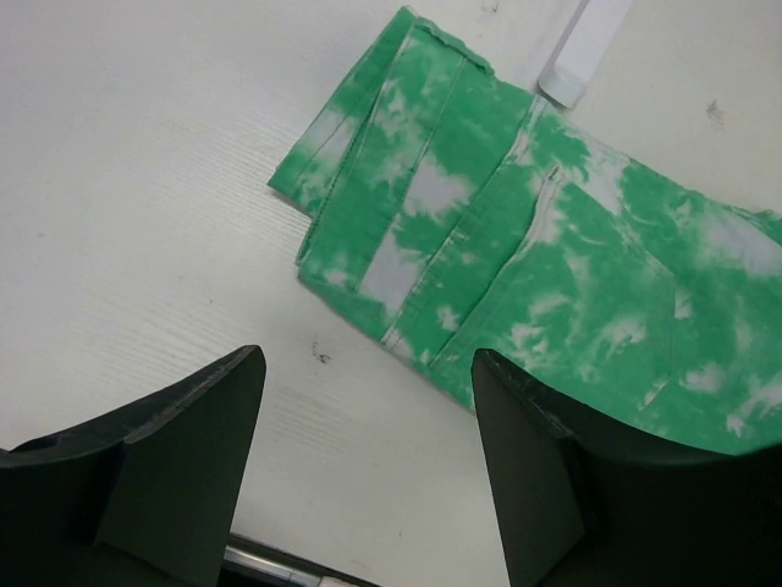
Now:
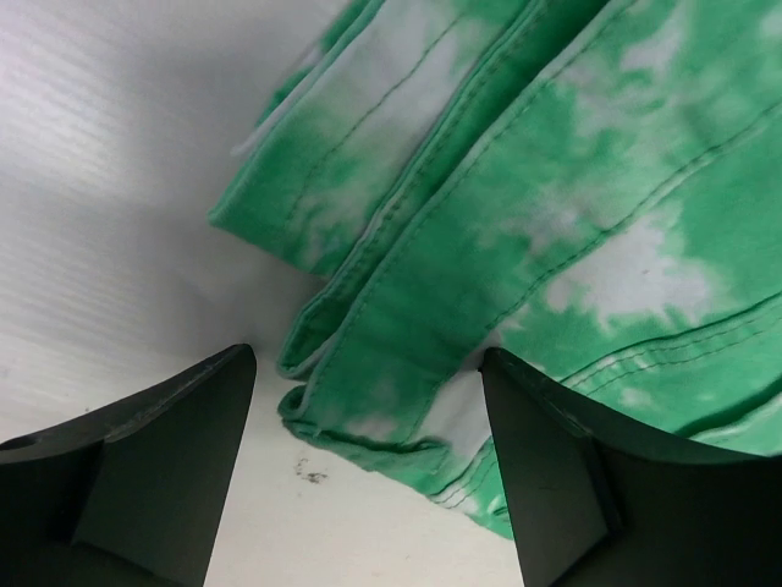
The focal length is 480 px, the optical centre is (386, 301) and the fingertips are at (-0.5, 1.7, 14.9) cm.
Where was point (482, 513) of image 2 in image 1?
[416, 358]
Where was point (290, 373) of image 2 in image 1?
[301, 262]
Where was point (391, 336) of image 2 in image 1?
[341, 231]
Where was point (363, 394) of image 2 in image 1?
[330, 258]
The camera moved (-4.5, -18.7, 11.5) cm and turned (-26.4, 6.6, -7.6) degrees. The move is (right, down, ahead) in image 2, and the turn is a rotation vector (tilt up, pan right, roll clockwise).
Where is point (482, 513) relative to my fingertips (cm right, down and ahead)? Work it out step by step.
In image 1: (416, 358)
Lens distortion: small
Corrected for the turn = (416, 358) rotated by (26.4, -6.6, 7.6) degrees = (367, 130)
Parallax in y = 130 - 513 = -383 px
Pixels from centre = 130 - 301 = -171 px
Depth = (focal length * move down - pixels from centre * move ahead) / parallax = (480 * (-18.7) - (-171) * 11.5) / (-383) = (-8976 - (-1966.5)) / (-383) = -7009.5 / (-383) = 18.3 cm
Right of the camera = (x - centre x) * depth / focal length = (482 - 386) * 18.3 / 480 = 3.7 cm
Down from the camera = (y - centre y) * depth / focal length = (513 - 301) * 18.3 / 480 = 8.1 cm
Offset = (right, down, depth) - fingertips = (3.7, 8.1, 18.3) - (-0.5, 1.7, 14.9) = (4.2, 6.4, 3.4) cm
If I closed now, would that point be between the fingertips? no
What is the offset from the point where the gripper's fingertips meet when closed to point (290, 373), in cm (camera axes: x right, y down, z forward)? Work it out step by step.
In image 1: (301, 262)
Lens distortion: small
Corrected for the turn = (301, 262) rotated by (26.4, -6.6, 7.6) degrees = (246, -11)
Parallax in y = -11 - 373 = -384 px
Pixels from centre = -11 - 301 = -312 px
Depth = (focal length * move down - pixels from centre * move ahead) / parallax = (480 * (-18.7) - (-312) * 11.5) / (-384) = (-8976 - (-3588)) / (-384) = -5388 / (-384) = 14.0 cm
Right of the camera = (x - centre x) * depth / focal length = (290 - 386) * 14.0 / 480 = -2.8 cm
Down from the camera = (y - centre y) * depth / focal length = (373 - 301) * 14.0 / 480 = 2.1 cm
Offset = (right, down, depth) - fingertips = (-2.8, 2.1, 14.0) - (-0.5, 1.7, 14.9) = (-2.3, 0.4, -0.9) cm
If I closed now, would that point be between the fingertips? maybe
